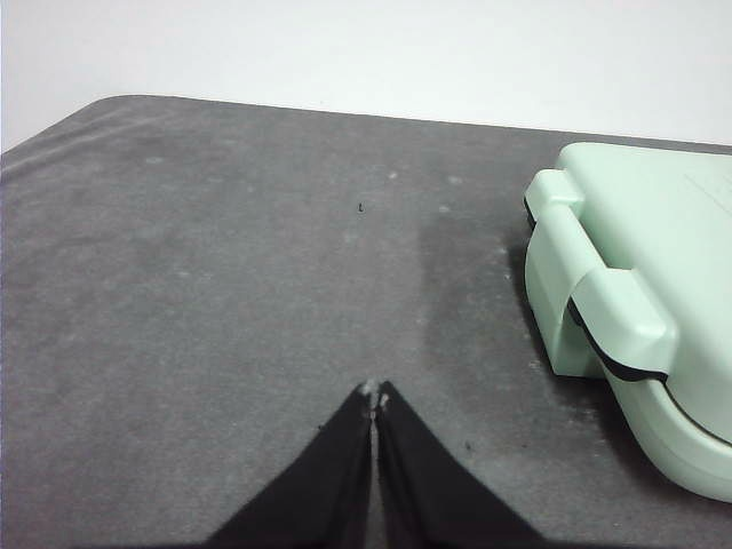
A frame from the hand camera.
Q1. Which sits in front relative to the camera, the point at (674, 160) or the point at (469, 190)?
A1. The point at (674, 160).

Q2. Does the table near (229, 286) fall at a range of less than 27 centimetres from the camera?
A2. Nope.

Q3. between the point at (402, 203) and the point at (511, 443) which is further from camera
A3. The point at (402, 203).

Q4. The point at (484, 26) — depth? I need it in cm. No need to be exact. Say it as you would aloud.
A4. Sixty-three centimetres.

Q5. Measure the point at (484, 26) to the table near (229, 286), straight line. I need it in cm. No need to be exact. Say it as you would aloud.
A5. Forty-seven centimetres.

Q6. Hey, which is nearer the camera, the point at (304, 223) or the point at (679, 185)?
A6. The point at (679, 185).

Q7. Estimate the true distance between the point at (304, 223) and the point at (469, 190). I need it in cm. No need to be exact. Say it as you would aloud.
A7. Seventeen centimetres.

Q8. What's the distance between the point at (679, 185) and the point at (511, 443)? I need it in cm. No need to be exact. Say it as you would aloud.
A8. Nineteen centimetres.

